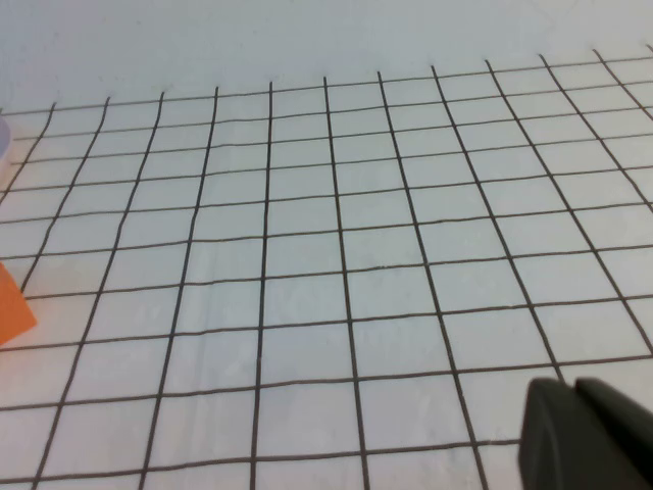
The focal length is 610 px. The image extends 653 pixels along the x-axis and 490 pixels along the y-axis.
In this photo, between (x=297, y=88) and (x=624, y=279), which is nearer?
(x=624, y=279)

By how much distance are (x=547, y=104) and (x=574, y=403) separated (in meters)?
0.404

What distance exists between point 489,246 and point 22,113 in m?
0.374

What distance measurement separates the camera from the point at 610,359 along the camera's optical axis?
0.952 ft

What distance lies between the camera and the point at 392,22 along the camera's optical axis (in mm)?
487

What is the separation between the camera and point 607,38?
509 millimetres

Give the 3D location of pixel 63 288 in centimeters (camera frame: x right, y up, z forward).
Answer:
(-14.1, -2.0, 34.5)

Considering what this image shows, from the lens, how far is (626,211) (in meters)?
0.366

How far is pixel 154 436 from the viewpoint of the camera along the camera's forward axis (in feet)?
0.898

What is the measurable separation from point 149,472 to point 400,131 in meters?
0.287

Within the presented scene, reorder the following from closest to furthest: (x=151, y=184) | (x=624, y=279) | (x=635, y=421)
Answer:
(x=635, y=421) < (x=624, y=279) < (x=151, y=184)

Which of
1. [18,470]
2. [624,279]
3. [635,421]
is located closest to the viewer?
[635,421]

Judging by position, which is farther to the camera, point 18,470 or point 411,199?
point 411,199

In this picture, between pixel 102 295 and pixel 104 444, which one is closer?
pixel 104 444

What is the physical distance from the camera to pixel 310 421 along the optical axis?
274 millimetres

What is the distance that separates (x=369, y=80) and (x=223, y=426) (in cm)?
32.4

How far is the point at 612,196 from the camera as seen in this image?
0.377 m

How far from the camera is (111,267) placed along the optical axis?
355mm

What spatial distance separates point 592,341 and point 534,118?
20.3cm

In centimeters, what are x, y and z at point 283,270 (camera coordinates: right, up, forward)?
(-2.0, -1.0, 34.5)

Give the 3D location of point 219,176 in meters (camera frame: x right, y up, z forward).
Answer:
(-0.066, 0.051, 0.415)

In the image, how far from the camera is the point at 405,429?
26.9cm

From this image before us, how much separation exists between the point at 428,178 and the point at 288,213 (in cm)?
9.5
